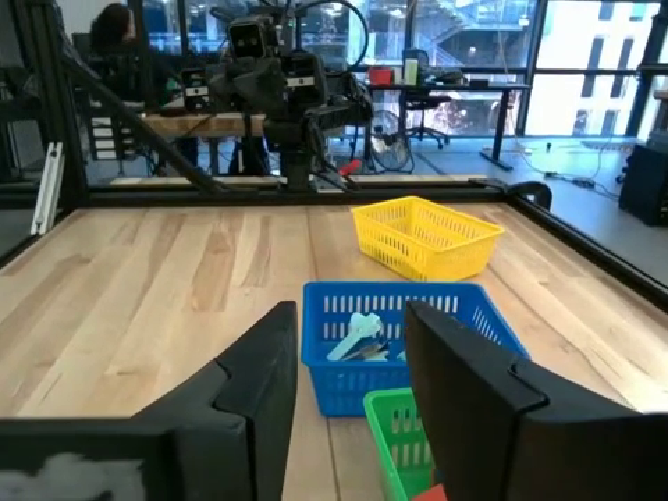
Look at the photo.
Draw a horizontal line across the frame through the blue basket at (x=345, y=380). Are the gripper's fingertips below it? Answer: Nope
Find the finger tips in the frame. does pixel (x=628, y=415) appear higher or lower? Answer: Lower
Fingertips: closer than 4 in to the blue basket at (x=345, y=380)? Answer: Nope
